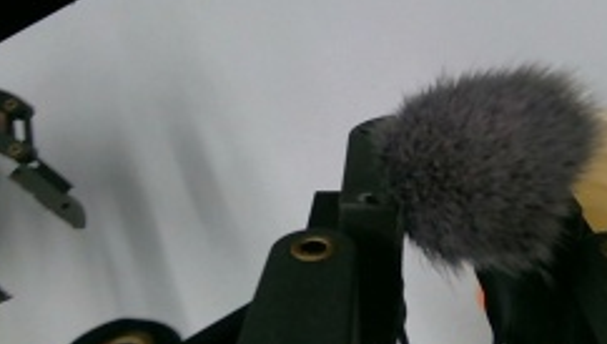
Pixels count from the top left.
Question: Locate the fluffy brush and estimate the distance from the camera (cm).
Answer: (495, 161), 7 cm

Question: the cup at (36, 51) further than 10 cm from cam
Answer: No cup in view, so I can't say.

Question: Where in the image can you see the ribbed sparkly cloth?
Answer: I don't see any ribbed sparkly cloth in this image.

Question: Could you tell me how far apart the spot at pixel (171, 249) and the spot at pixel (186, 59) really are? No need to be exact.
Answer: Just about 17 cm.

